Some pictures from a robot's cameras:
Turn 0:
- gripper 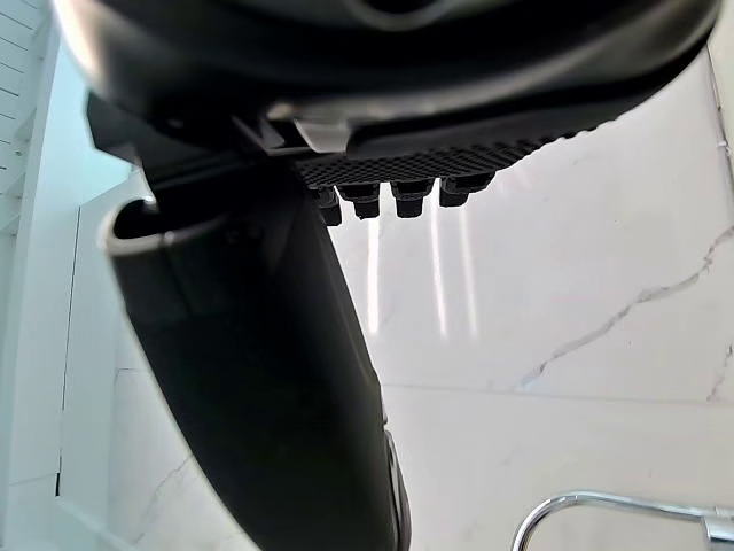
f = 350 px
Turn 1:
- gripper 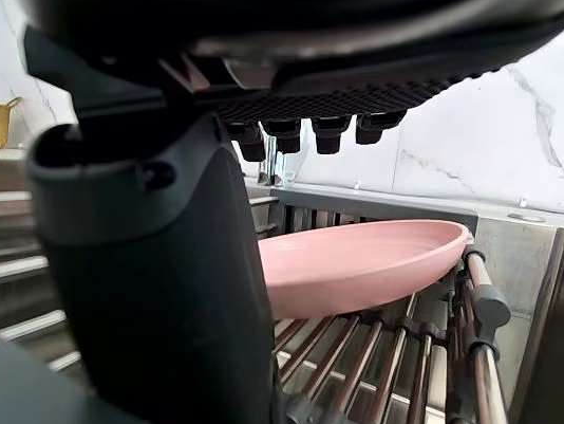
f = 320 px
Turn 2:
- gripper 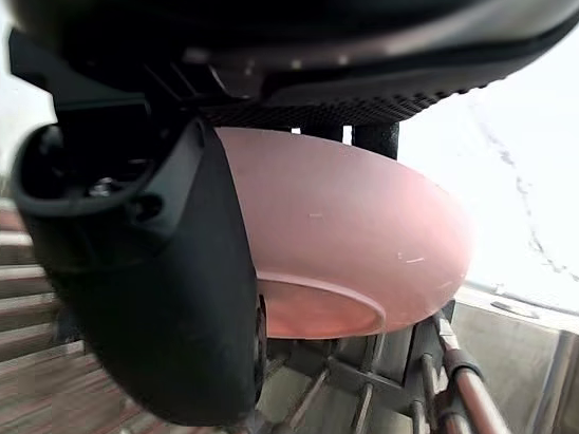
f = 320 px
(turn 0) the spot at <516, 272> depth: 65.3 cm
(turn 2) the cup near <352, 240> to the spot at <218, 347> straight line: 3.9 cm
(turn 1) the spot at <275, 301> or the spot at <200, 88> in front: The spot at <200, 88>
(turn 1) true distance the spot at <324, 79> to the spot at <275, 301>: 10.4 cm
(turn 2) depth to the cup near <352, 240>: 7.9 cm
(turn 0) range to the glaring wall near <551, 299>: 61.7 cm
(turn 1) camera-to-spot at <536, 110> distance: 37.9 cm
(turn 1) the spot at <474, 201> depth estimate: 42.0 cm
